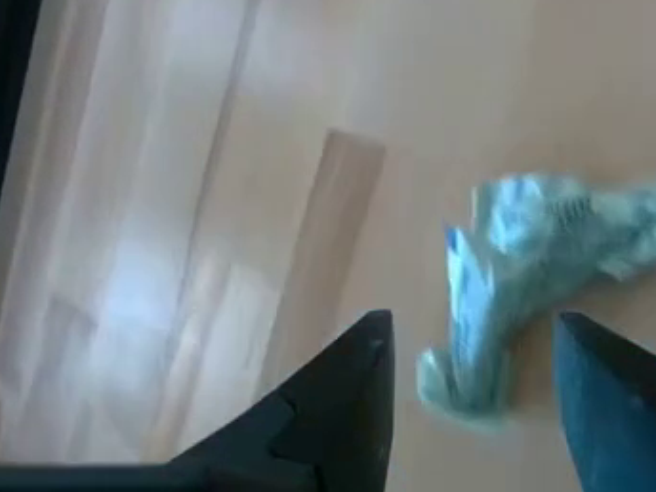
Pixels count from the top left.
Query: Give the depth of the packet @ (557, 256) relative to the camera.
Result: 137 millimeters
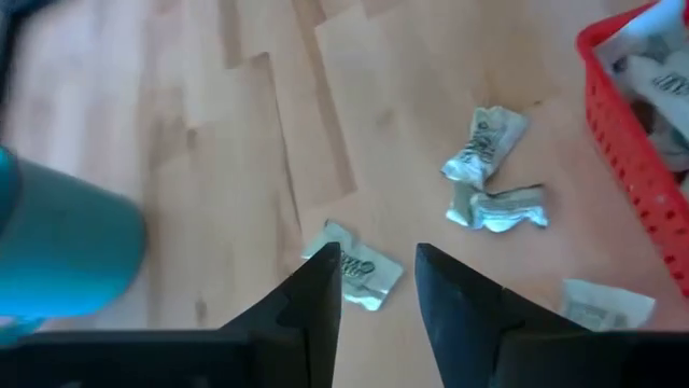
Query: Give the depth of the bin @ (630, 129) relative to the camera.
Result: 135 millimeters
